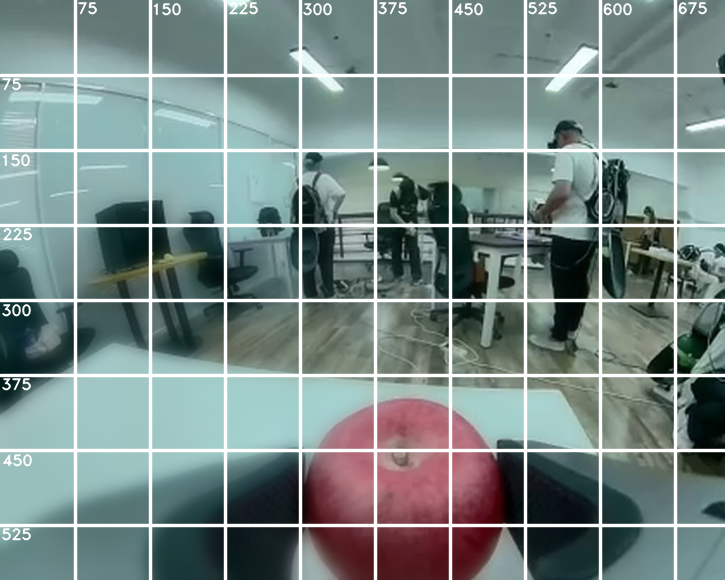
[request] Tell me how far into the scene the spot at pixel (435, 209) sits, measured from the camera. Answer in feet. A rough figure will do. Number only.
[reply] 6
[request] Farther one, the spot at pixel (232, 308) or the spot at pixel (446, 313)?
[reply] spot at pixel (232, 308)
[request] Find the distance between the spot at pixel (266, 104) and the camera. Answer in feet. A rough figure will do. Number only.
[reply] 12
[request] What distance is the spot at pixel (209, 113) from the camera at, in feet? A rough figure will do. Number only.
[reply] 9
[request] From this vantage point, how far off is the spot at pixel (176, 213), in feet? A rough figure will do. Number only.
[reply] 8
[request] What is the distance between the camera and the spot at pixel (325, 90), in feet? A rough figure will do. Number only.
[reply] 13
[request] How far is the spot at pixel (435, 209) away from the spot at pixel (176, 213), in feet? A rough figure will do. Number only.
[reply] 8
